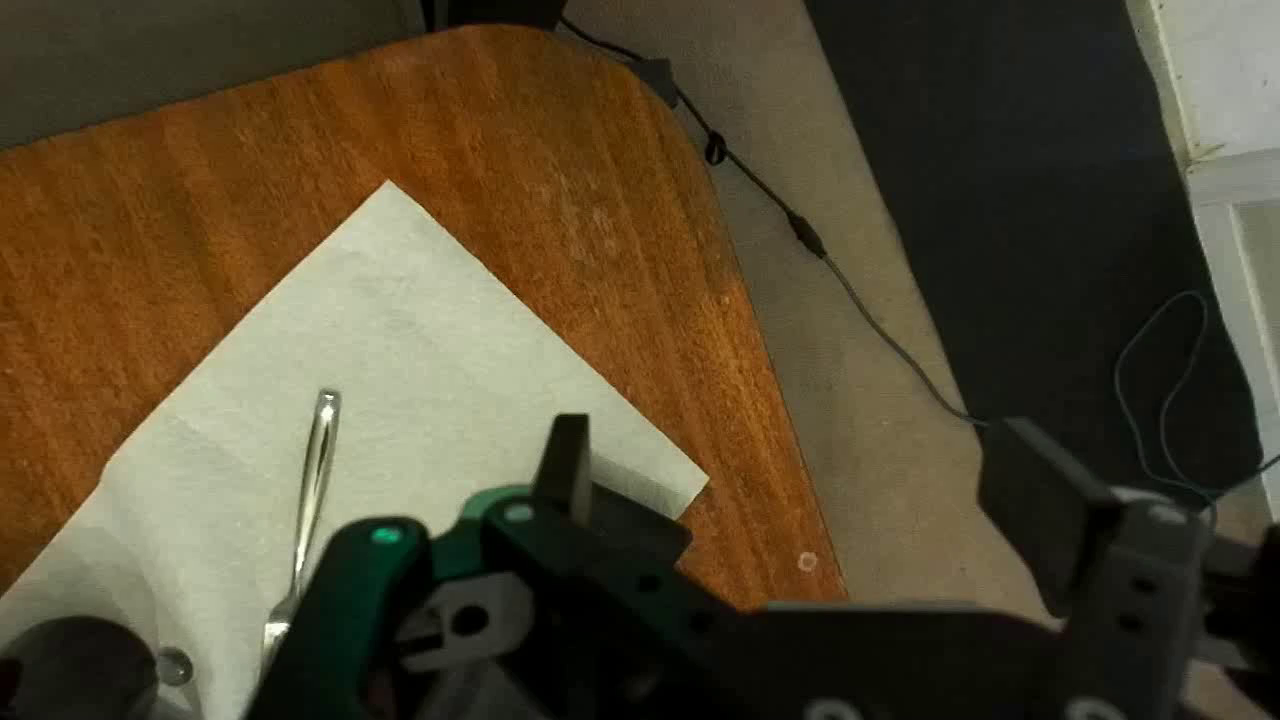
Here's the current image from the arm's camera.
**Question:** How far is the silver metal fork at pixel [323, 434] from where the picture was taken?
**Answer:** About 43.6 cm from the camera.

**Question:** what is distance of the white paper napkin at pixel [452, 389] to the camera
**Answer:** Roughly 45.5 cm.

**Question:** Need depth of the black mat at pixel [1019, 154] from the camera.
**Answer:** 138.1 cm, roughly.

